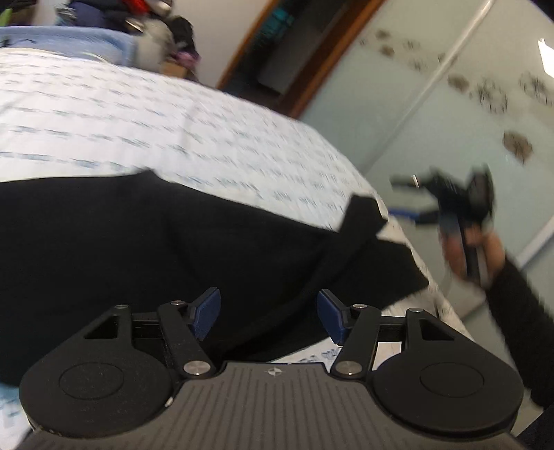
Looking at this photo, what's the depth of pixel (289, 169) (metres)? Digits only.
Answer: 0.523
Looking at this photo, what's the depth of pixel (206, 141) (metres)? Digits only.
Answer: 0.423
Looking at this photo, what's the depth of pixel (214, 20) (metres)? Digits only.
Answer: 1.736
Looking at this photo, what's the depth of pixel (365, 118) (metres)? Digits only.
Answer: 1.146
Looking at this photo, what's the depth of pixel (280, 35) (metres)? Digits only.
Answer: 3.260
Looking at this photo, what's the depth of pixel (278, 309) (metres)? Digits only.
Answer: 0.251
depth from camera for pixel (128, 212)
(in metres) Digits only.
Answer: 0.232
